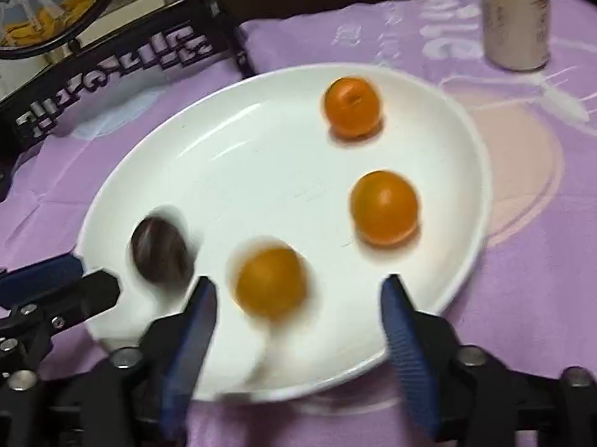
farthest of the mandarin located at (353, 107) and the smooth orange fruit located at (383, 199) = the mandarin
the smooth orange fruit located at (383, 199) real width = 3.4 cm
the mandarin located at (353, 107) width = 3.8 cm
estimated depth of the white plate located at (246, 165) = 27.5 cm
